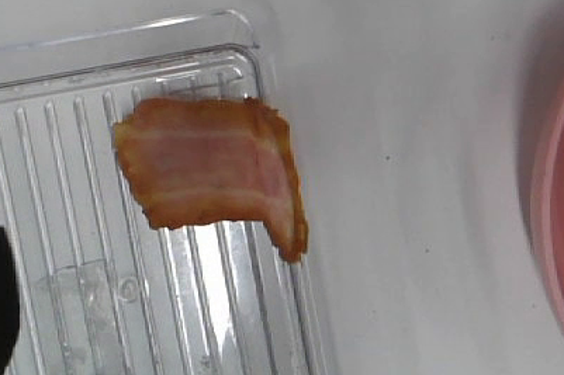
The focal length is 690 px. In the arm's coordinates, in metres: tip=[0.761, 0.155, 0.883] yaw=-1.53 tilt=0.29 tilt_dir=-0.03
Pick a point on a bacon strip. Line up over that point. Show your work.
Bacon strip: pixel (203, 162)
Spot straight below the gripper: (286, 199)
Error right in the image ≈ -0.028 m
Error up in the image ≈ -0.007 m (measured parallel to the ground, though from here the point appears above the landing spot)
Image right, in the arm's axes = (cos(yaw), sin(yaw)) = (cos(-1.53), sin(-1.53)) = (0.041, -0.999)
Image up, in the arm's axes = (-sin(yaw), cos(yaw)) = (0.999, 0.041)
Move = error right × image right + error up × image up = -0.028 × (0.041, -0.999) + (-0.007) × (0.999, 0.041) = (-0.008, 0.028) m
New position = tip + move = (0.761, 0.155) + (-0.008, 0.028) = (0.753, 0.183) m
Distance to move = √((-0.008)² + 0.028²) = 0.029 m
Lined up before the move (within 0.02 m)? 0.029 ≥ 0.02, so no
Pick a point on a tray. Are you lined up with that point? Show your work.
Tray: pixel (168, 340)
Spot straight below the gripper: (286, 199)
Error right in the image ≈ -0.042 m
Error up in the image ≈ -0.077 m
Image right, in the arm's axes = (cos(yaw), sin(yaw)) = (cos(-1.53), sin(-1.53)) = (0.041, -0.999)
Image up, in the arm's axes = (-sin(yaw), cos(yaw)) = (0.999, 0.041)
Move = error right × image right + error up × image up = -0.042 × (0.041, -0.999) + (-0.077) × (0.999, 0.041) = (-0.079, 0.039) m
New position = tip + move = (0.761, 0.155) + (-0.079, 0.039) = (0.682, 0.194) m
Distance to move = √((-0.079)² + 0.039²) = 0.088 m
Lined up (within 0.02 m)? 0.088 ≥ 0.02, so no
